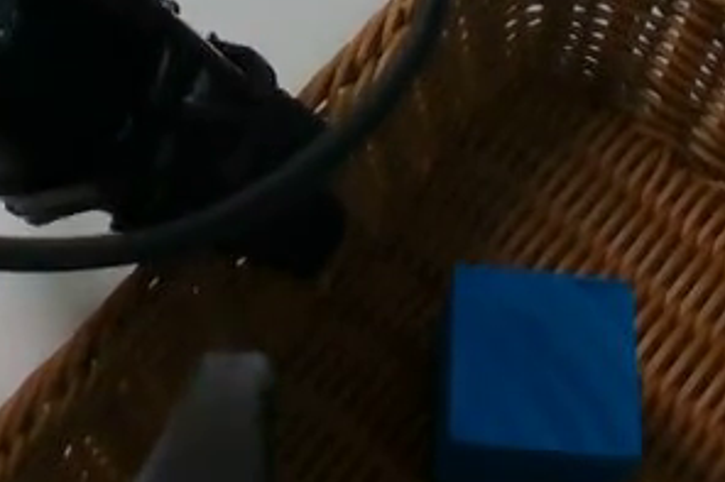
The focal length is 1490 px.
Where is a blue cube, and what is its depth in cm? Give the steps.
Location: (540, 380)
Edge pixels: (441, 382), (641, 393)
Span in pixels = √((641 - 441)² + (393 - 382)²) = 200 px
True span ≈ 5.1 cm
Distance = focal length · true span / span in pixels = 1490 · 5.1 / 200 = 38.0 cm
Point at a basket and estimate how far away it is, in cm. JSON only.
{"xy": [628, 116], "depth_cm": 49.0}
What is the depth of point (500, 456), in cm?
38.2
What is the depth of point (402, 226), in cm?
46.7
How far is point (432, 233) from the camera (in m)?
0.47
